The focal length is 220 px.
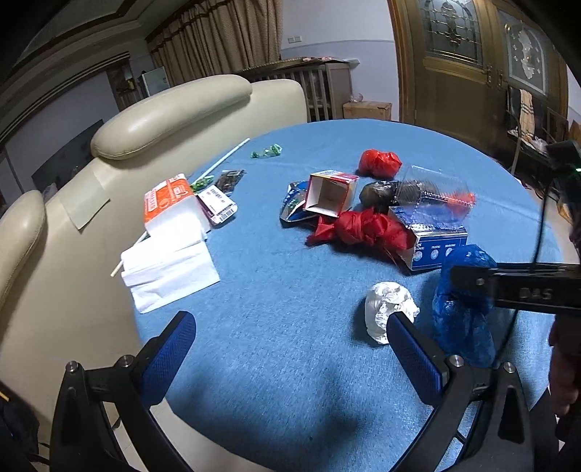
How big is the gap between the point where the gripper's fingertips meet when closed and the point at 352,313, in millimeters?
100

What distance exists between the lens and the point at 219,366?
0.19 metres

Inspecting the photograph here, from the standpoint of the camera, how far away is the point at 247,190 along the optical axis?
0.41 m

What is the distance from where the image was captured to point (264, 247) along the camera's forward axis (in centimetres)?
29.1

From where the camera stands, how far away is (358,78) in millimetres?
1865

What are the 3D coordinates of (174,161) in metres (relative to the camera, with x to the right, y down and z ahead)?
(-0.298, -0.227, 0.489)

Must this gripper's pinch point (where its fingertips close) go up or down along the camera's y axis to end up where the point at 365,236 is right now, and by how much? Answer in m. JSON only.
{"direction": "up", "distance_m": 0.048}

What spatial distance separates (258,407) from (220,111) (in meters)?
0.70

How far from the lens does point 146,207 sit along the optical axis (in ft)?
0.98

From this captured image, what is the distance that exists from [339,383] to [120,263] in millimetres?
387

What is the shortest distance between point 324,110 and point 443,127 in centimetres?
138.7

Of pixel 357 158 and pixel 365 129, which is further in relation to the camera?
pixel 365 129

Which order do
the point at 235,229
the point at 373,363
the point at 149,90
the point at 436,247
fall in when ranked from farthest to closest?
the point at 149,90 → the point at 235,229 → the point at 436,247 → the point at 373,363

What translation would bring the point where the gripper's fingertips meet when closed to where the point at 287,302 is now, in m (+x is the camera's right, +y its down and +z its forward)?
(-0.003, 0.021, 0.096)

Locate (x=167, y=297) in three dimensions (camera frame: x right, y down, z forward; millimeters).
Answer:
(-157, 62, 251)

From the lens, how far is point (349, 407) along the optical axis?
0.14 meters

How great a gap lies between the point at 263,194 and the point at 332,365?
301mm

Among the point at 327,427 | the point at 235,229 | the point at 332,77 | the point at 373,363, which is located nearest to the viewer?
the point at 327,427

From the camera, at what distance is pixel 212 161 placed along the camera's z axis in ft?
1.84

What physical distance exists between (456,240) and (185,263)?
12.77 inches

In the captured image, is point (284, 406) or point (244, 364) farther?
point (244, 364)

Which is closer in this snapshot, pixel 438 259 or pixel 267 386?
pixel 267 386

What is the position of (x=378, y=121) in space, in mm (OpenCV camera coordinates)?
(300, -435, 626)

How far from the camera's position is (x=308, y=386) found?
0.16 m

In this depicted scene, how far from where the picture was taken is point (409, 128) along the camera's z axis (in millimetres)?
557

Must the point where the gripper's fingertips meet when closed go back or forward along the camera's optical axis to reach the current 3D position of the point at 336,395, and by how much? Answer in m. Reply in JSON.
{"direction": "forward", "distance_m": 0.022}

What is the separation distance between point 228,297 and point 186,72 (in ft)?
13.91
